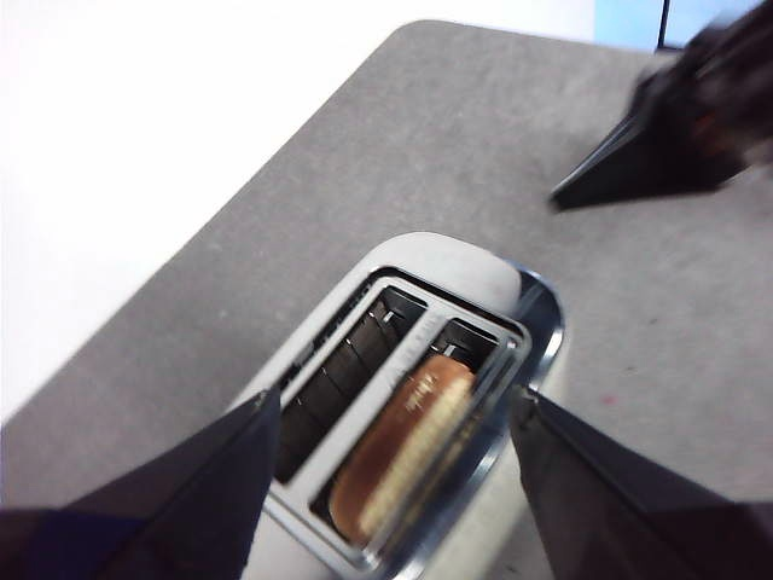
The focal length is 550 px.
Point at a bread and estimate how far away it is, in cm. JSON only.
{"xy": [382, 470], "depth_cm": 28.6}
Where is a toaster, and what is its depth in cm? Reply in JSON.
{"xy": [428, 295], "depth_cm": 35.9}
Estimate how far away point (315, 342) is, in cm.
35.8
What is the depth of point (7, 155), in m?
0.517
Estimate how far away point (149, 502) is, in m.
0.080
